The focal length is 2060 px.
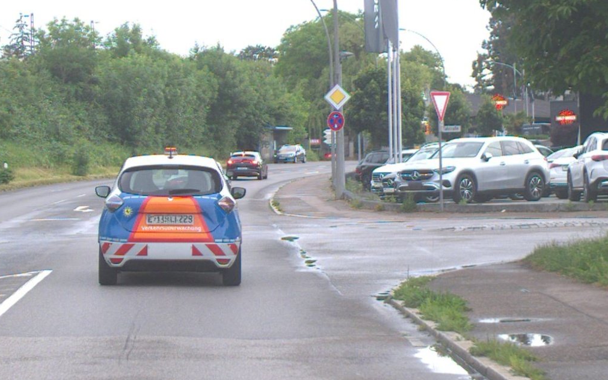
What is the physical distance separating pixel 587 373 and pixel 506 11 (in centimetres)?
1341

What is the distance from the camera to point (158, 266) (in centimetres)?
2351

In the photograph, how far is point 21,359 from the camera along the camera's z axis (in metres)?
15.2

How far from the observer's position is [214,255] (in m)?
23.3

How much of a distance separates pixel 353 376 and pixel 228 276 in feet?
36.9

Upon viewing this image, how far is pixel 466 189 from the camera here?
50.2 meters

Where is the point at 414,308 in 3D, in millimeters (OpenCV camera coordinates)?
(1065, 1145, 20082)

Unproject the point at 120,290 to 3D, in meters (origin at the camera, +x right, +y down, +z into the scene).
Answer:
(-2.03, 1.11, 22.76)

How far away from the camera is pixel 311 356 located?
15.7 m

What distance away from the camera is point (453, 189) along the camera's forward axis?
50183 millimetres

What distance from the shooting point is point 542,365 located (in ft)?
44.7

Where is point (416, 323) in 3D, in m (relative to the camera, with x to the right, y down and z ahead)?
(1.01, 1.20, 18.69)

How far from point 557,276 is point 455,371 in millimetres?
8879

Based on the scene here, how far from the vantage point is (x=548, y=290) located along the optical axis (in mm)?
21250

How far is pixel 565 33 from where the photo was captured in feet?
90.6
